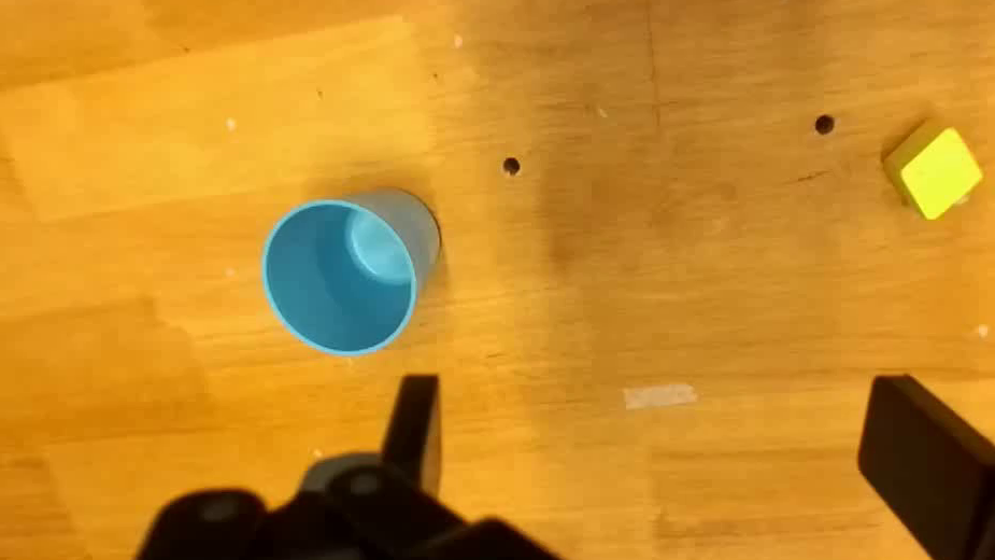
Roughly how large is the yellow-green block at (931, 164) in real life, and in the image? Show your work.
True span ≈ 3.7 cm
Endpoints: (908, 137), (960, 198)
Span in pixels = √((960 - 908)² + (198 - 137)²) = 80 px
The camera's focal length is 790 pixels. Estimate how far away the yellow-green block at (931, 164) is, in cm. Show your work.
Distance from the camera = focal length × true span / span in pixels = 790 × 3.7 / 80 = 36.5 cm
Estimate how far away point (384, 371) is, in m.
0.482
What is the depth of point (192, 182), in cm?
46.3
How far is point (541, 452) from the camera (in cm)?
48.2
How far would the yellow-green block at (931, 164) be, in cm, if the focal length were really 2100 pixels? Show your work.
Distance from the camera = focal length × true span / span in pixels = 2100 × 3.7 / 80 = 97.1 cm
